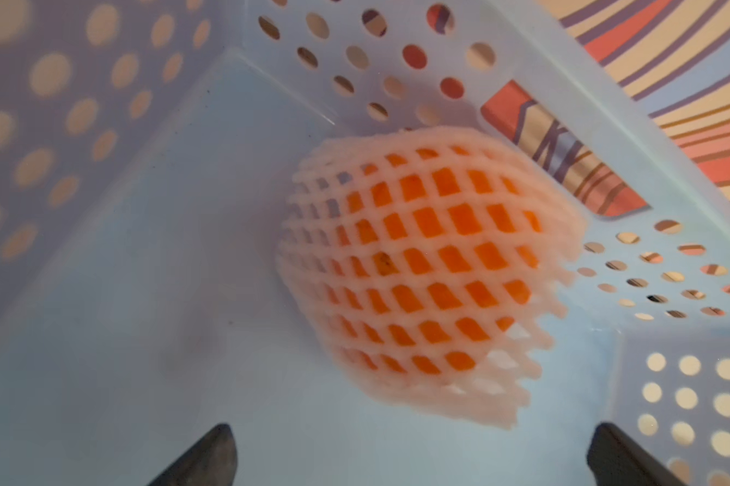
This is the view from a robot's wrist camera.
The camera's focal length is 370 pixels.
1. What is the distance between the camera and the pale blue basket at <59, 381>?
10.2 cm
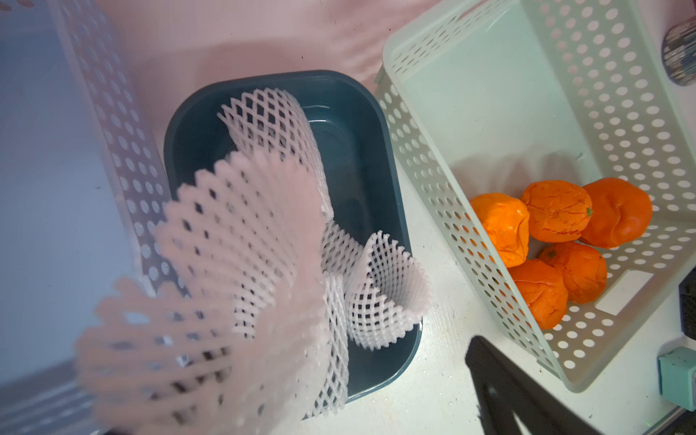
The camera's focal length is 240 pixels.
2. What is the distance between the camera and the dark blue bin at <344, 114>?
22.8 cm
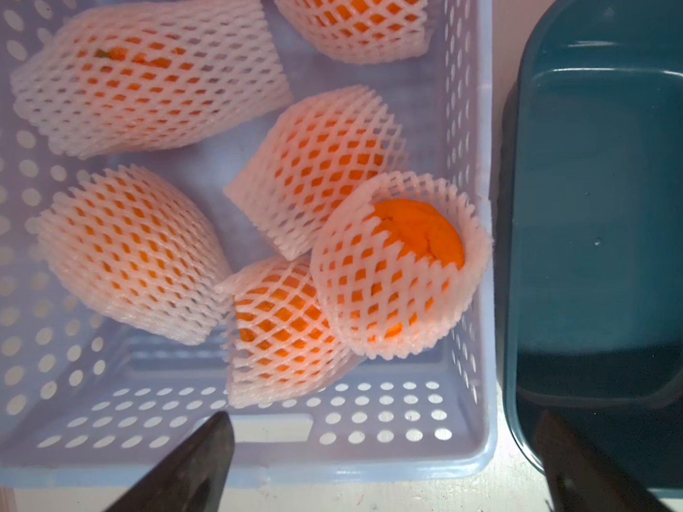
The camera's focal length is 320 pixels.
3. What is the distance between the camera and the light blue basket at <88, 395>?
20.3 cm
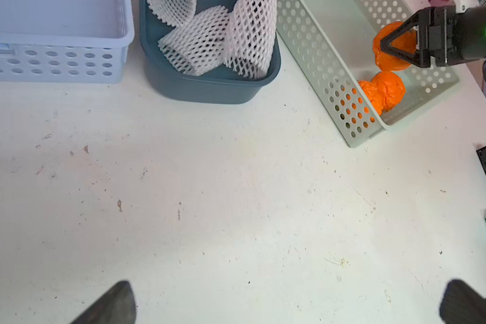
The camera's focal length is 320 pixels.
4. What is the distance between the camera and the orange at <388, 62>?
46.7 cm
